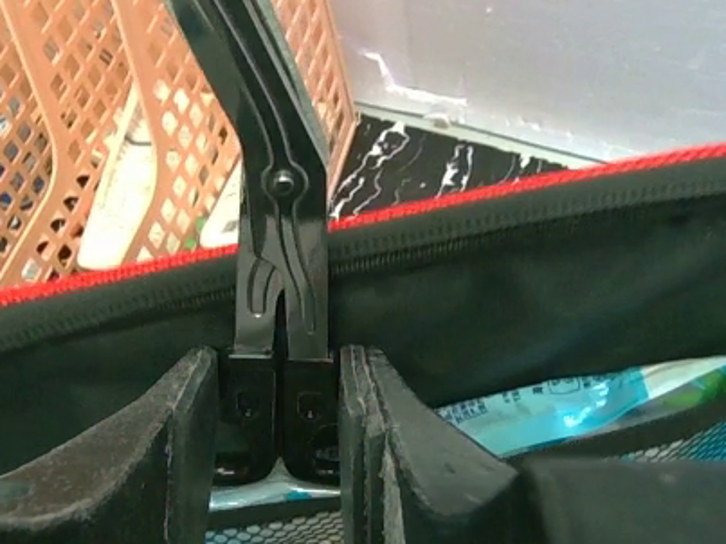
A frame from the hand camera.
Has the surface at 399,236 got more than 0.07 meters of space between it and the camera?
(A) Yes (B) No
Answer: A
What's the camera depth reading for the surface at 508,404?
(A) 0.155 meters (B) 0.721 meters (C) 1.554 meters (D) 0.334 meters
Answer: A
What's the distance to the surface at 42,494 from the camera position?
(A) 0.068 meters (B) 0.134 meters
Answer: A
How far into the scene is the surface at 397,334, counting from the camera?
(A) 0.033 meters (B) 0.285 meters (C) 0.068 meters (D) 0.139 meters
Answer: D
How far away does the surface at 555,44 sit from the point where this was shot?
(A) 0.487 meters (B) 0.702 meters
Answer: A
